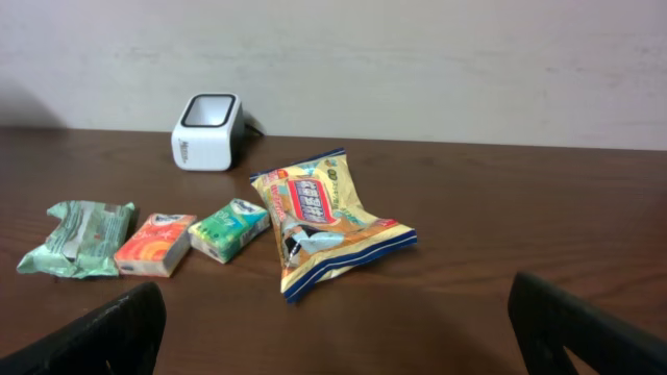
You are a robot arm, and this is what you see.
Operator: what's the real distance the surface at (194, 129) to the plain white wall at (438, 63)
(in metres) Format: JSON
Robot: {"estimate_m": 0.385}
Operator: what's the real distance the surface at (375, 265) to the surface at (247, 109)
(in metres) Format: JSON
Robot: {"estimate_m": 0.396}
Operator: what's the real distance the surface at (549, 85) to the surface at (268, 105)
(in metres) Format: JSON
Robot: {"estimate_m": 0.462}
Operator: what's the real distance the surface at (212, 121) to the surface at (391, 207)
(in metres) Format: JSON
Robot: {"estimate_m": 0.295}
